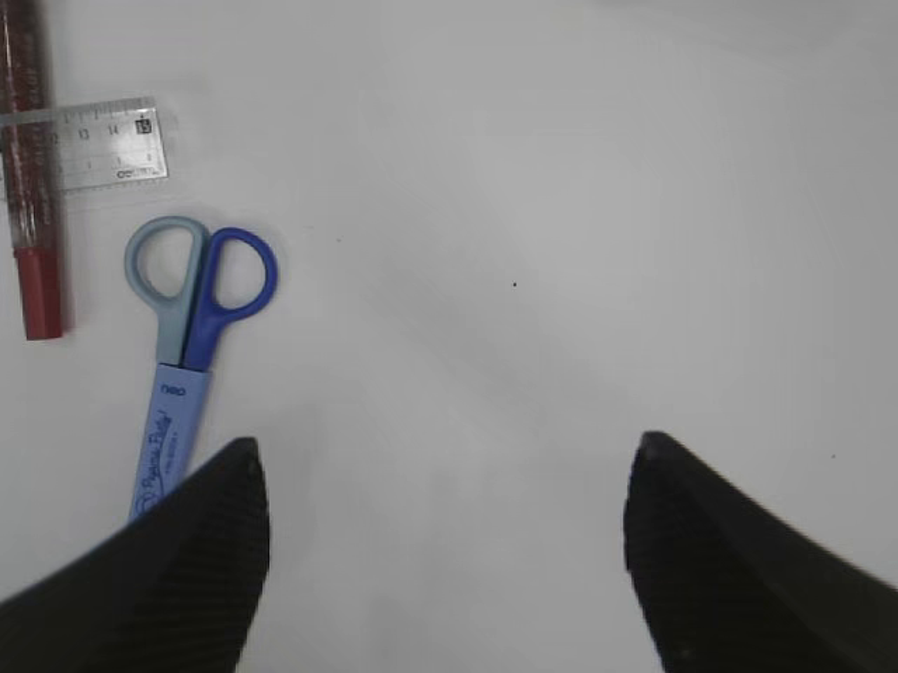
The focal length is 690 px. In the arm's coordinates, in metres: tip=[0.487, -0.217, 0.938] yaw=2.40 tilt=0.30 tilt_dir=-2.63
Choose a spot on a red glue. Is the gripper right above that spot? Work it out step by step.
Red glue: pixel (25, 168)
Where the gripper would land: (400, 320)
Gap right in the picture: about -0.130 m
Gap up in the picture: about 0.057 m
Picture right, in the arm's axes = (cos(yaw), sin(yaw)) = (cos(2.40), sin(2.40)) = (-0.737, 0.675)
Picture up, in the arm's axes = (-sin(yaw), cos(yaw)) = (-0.675, -0.737)
Move = gap right * picture right + gap up * picture up = -0.130 * (-0.737, 0.675) + 0.057 * (-0.675, -0.737) = (0.057, -0.130) m
Goal = tip + move = (0.487, -0.217) + (0.057, -0.130) = (0.544, -0.347) m
Distance to move = sqrt(0.057^2 + (-0.130)^2) = 0.142 m
Lined up (within 0.02 m)? 0.142 >= 0.02, so no
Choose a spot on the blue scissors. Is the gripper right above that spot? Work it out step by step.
Blue scissors: pixel (195, 328)
Where the gripper would land: (400, 320)
Gap right in the picture: about -0.076 m
Gap up in the picture: about -0.001 m
Picture right, in the arm's axes = (cos(yaw), sin(yaw)) = (cos(2.40), sin(2.40)) = (-0.737, 0.675)
Picture up, in the arm's axes = (-sin(yaw), cos(yaw)) = (-0.675, -0.737)
Move = gap right * picture right + gap up * picture up = -0.076 * (-0.737, 0.675) + (-0.001) * (-0.675, -0.737) = (0.057, -0.051) m
Goal = tip + move = (0.487, -0.217) + (0.057, -0.051) = (0.544, -0.268) m
Distance to move = sqrt(0.057^2 + (-0.051)^2) = 0.076 m
Lined up (within 0.02 m)? 0.076 >= 0.02, so no
